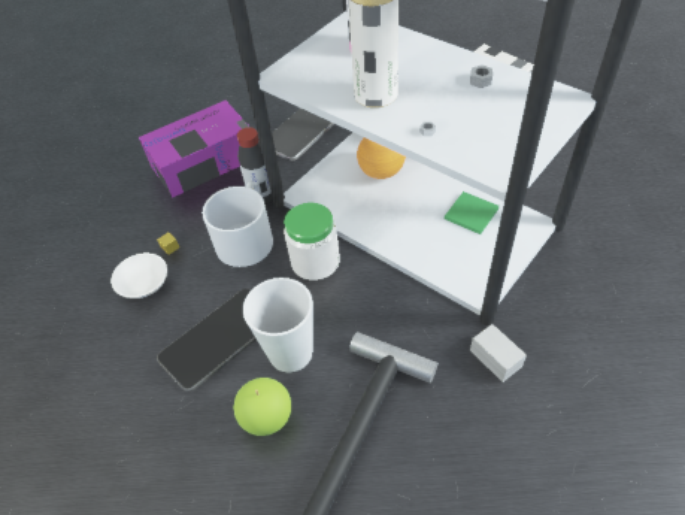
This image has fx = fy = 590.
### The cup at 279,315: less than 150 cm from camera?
yep

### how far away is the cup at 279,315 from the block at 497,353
roughly 27.7 cm

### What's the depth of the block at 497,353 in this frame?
roughly 72.1 cm

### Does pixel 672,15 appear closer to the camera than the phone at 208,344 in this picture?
nope

